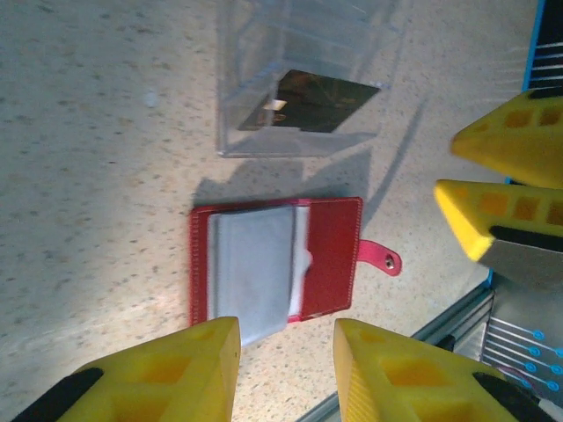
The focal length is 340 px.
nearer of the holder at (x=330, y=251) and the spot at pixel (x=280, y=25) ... spot at pixel (x=280, y=25)
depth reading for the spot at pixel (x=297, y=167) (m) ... 0.260
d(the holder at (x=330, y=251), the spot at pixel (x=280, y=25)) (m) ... 0.173
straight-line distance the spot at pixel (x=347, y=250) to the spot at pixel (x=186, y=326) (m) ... 0.147
